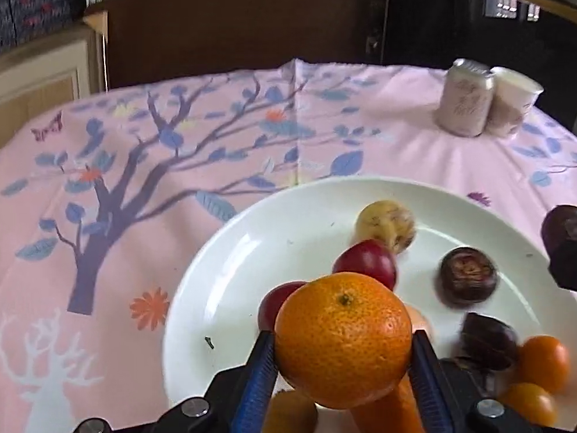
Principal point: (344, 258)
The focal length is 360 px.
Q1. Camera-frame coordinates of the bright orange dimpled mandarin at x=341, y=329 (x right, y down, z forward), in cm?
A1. (0.0, 2.3, 10.3)

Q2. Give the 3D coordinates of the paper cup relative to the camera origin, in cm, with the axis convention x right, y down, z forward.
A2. (22.5, -20.1, 39.0)

